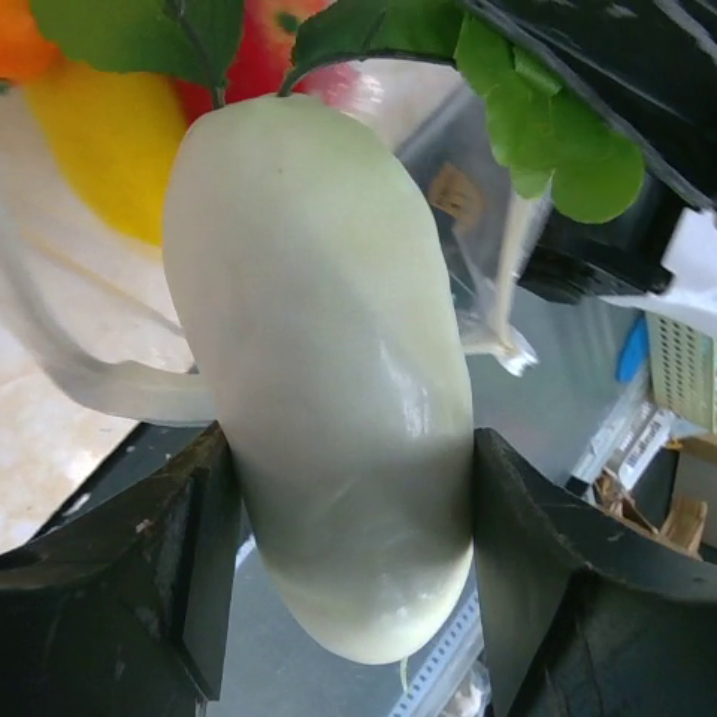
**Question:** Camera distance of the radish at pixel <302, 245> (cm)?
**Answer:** 11.1 cm.

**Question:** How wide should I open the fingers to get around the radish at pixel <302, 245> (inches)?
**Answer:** 2.0 in.

